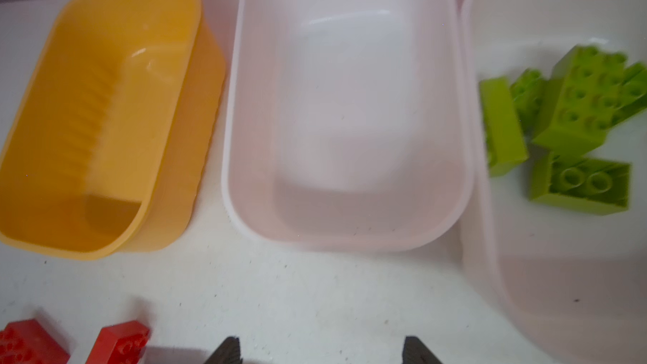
Query: If the lime green lego at (506, 148) were pushed toward the left edge of the photo, would it get horizontally farther from the red lego at (121, 341)?
[A] yes
[B] no
Result: [B] no
Query: To slide the lime green brick at (580, 104) to the nearest side edge of the photo, which way should it move, right or left?
[A] right
[B] left
Result: [A] right
Query: Starting at the middle of the photo, does the path to the red lego at (121, 341) head towards or away from the left border?
[A] away from
[B] towards
Result: [B] towards
Query: If a scanner read this picture from top to bottom, which of the lime green brick at (580, 104) or the red lego at (121, 341) would get scanned first?
[A] the lime green brick
[B] the red lego
Result: [A] the lime green brick
Query: Turn the image a quarter turn anticlockwise: which of the lime green brick at (580, 104) or the red lego at (121, 341) is then nearer the left-hand edge?
[A] the red lego
[B] the lime green brick
Result: [B] the lime green brick
